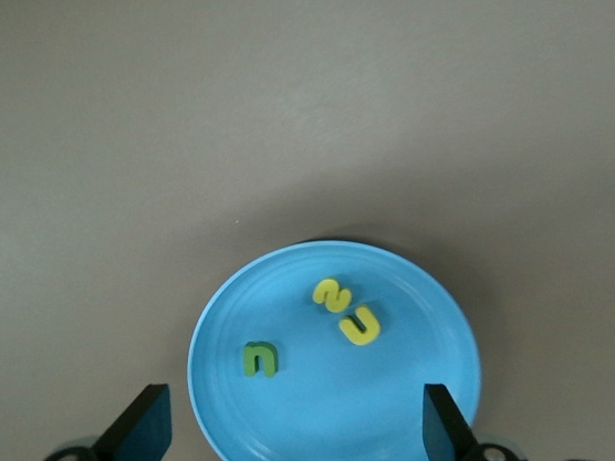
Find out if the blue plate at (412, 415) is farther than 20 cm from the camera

Yes

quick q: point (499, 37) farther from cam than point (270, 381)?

No

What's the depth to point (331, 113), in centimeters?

Roughly 27.8 cm

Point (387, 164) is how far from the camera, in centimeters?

Roughly 28.1 cm

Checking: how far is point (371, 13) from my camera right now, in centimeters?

Roughly 26.5 cm

